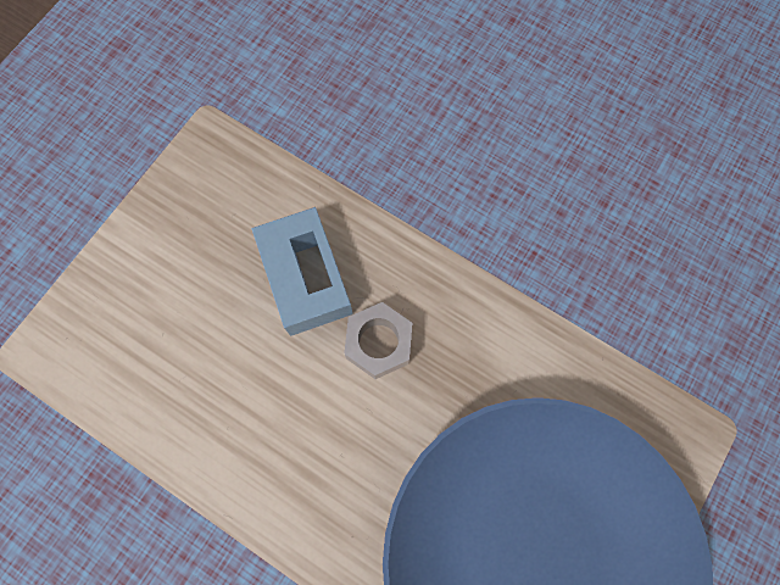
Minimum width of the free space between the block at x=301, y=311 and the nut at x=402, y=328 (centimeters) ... 0.5
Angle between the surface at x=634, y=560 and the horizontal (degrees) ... 26
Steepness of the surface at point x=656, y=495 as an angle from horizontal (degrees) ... 45
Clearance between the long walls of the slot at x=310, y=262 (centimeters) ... 1.5
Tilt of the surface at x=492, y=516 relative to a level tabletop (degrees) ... 0
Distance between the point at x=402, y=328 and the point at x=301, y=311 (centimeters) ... 6.1
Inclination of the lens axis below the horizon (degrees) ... 75
